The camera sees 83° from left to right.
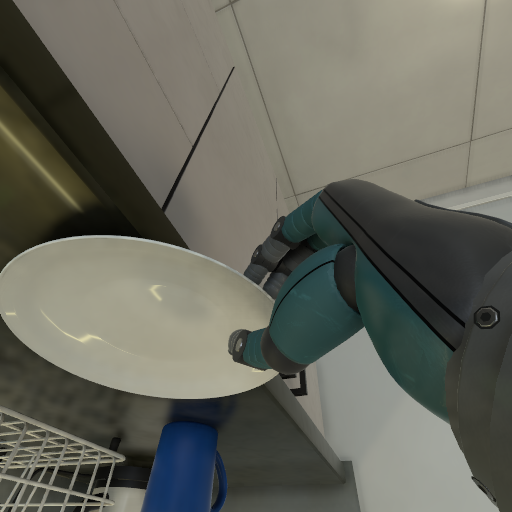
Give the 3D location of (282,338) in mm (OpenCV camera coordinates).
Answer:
(10, 30, 105)

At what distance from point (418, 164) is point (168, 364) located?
108.5 cm

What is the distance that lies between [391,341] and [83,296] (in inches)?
7.75

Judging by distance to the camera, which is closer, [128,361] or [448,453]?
[128,361]

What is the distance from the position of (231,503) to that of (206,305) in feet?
2.299

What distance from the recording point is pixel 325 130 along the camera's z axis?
0.949 metres

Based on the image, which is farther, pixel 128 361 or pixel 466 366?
pixel 128 361

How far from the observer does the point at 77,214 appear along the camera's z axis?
0.515 feet

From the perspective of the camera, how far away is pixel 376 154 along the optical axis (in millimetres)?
996

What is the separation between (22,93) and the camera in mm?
118

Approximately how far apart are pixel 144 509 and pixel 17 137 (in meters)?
0.382

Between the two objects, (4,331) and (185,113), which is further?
(185,113)

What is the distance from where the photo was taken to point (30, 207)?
0.155 m

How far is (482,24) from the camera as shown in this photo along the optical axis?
75.3 cm

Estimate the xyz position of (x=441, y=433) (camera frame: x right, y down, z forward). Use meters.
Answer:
(0.394, 0.377, 0.609)

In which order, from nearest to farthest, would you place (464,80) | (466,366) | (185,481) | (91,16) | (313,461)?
(466,366), (91,16), (185,481), (313,461), (464,80)

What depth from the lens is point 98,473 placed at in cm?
56.9

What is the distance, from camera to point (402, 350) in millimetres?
63

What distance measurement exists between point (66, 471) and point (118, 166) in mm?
775

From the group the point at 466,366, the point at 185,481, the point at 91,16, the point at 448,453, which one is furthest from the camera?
the point at 448,453

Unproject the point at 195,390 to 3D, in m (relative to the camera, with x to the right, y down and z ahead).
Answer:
(-0.057, 0.126, 0.269)

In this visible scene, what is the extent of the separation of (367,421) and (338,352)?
18.5 cm

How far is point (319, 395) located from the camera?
2.400ft
